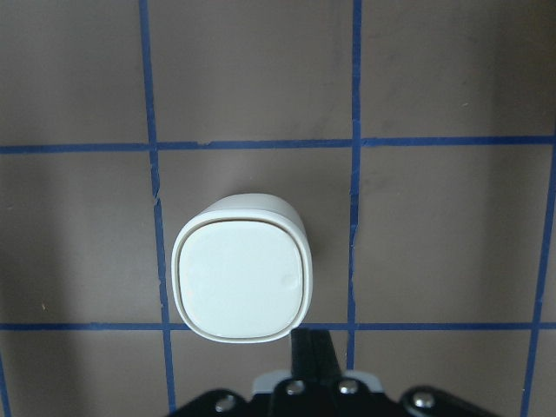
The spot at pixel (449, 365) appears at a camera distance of 53.4cm.
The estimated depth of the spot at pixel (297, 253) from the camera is 36.6cm.
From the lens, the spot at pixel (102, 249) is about 51.4cm away.
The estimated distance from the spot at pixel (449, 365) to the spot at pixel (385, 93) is 36.5cm.
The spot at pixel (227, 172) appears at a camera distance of 48.9cm.
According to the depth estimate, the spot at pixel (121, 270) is 51.9cm from the camera.
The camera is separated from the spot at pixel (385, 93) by 46.5cm.
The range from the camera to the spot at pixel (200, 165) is 48.8cm.
